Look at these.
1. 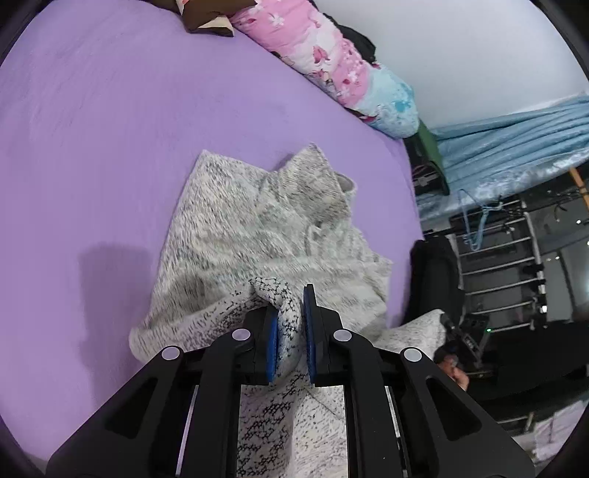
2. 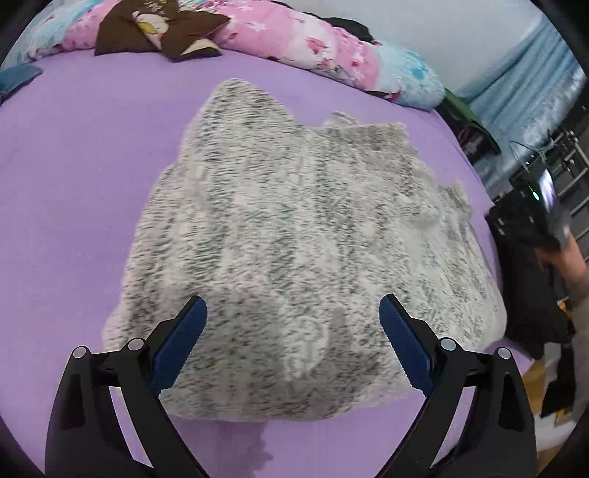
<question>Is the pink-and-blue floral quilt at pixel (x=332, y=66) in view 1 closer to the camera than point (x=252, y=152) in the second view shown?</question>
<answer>No.</answer>
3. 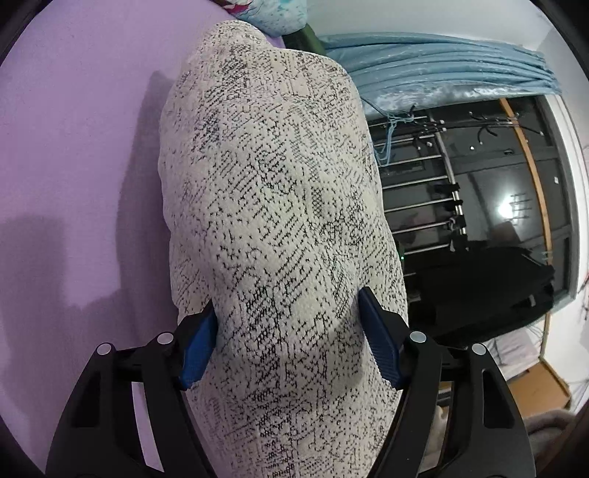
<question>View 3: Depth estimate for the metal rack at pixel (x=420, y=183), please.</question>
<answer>1178 mm.</answer>
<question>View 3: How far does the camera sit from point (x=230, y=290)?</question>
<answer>93 mm.</answer>
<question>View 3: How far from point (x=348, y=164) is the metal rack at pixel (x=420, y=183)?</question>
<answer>1329 mm.</answer>
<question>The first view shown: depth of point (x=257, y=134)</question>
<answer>428 mm.</answer>
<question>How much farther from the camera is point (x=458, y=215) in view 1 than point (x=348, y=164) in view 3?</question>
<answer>951 mm.</answer>
